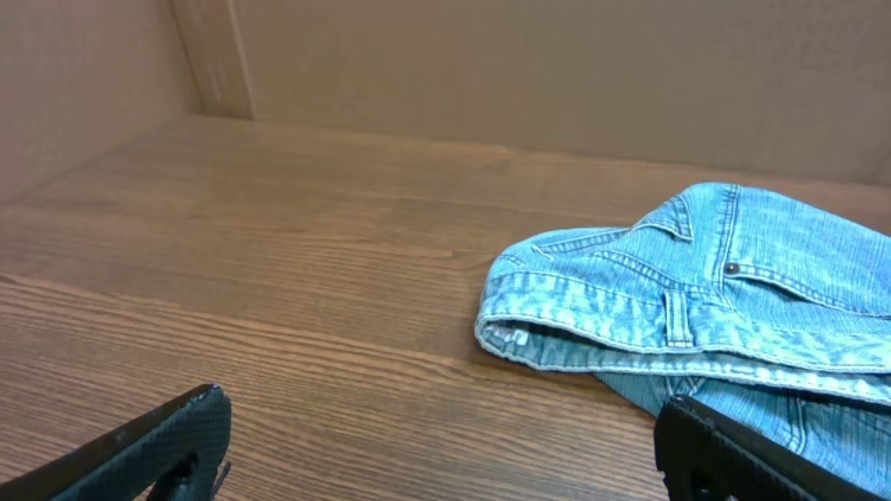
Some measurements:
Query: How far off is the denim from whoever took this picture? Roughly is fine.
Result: 27 centimeters
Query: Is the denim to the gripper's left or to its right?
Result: right
